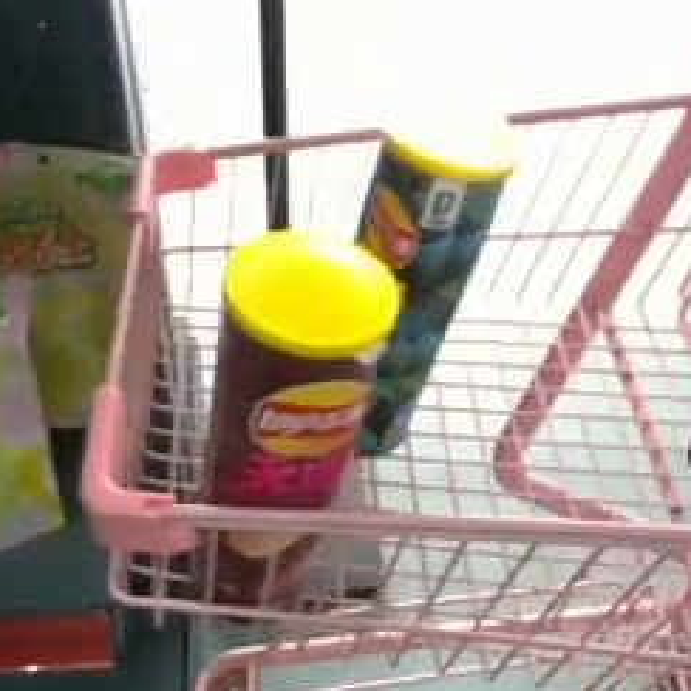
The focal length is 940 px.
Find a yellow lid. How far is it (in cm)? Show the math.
Location: (310, 290)
Opposite edges: (224, 280), (397, 309)
Size in pixels = sqrt((397 - 224)^2 + (309 - 280)^2) = 175 px
Real size: about 6.6 cm
Depth = focal length * real size / size in pixels = 940 * 6.6 / 175 = 35.5 cm
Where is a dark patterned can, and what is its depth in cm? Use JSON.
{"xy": [443, 174], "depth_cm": 44.4}
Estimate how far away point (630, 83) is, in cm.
230.0
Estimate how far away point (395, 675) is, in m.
1.146
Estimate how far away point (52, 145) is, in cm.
65.9
